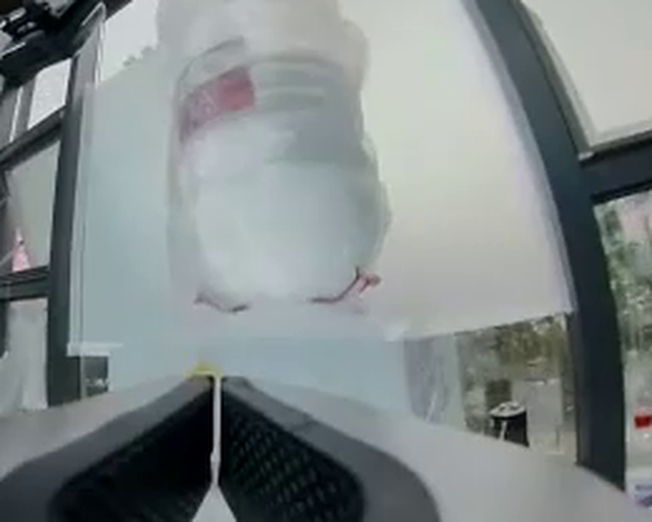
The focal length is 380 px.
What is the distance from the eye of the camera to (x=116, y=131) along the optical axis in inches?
52.32

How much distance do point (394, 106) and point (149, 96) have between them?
968mm

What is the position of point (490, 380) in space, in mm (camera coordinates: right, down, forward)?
(357, 258, 823)

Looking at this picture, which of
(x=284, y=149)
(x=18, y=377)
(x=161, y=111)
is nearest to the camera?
(x=284, y=149)

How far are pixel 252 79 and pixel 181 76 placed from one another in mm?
105

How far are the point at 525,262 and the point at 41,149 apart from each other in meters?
2.132

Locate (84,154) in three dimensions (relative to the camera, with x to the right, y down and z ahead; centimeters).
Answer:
(-104.3, -45.1, 137.5)

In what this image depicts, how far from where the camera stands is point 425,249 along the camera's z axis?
0.893 m

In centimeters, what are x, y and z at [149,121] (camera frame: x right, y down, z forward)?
(-66.2, -52.8, 126.3)

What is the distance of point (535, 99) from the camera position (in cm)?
76.0

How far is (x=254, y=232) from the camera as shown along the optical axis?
37.7cm

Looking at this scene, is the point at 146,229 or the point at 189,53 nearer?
the point at 189,53

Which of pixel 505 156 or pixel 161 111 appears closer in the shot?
pixel 505 156

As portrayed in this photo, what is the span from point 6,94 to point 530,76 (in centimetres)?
273.0

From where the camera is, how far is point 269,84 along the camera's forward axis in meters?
0.369

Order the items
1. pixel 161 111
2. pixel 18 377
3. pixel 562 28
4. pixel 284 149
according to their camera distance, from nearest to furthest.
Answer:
pixel 284 149
pixel 562 28
pixel 18 377
pixel 161 111

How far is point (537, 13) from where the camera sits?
79.2 centimetres

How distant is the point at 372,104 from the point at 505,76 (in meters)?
0.334

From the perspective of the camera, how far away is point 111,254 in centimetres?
126.2

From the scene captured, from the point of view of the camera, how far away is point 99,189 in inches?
52.30

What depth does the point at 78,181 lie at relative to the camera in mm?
1344

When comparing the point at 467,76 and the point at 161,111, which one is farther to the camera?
the point at 161,111

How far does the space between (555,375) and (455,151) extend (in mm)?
530
